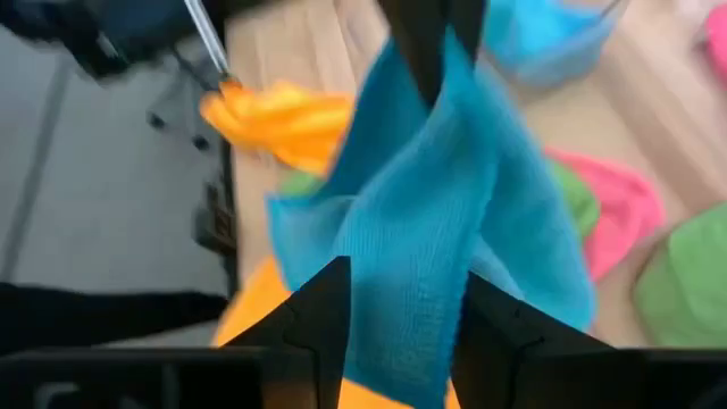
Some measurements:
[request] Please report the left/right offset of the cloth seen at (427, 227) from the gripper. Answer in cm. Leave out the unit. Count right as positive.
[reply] 0.6
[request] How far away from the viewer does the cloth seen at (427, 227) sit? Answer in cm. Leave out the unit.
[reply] 9.2
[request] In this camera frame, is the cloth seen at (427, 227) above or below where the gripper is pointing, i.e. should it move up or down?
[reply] up
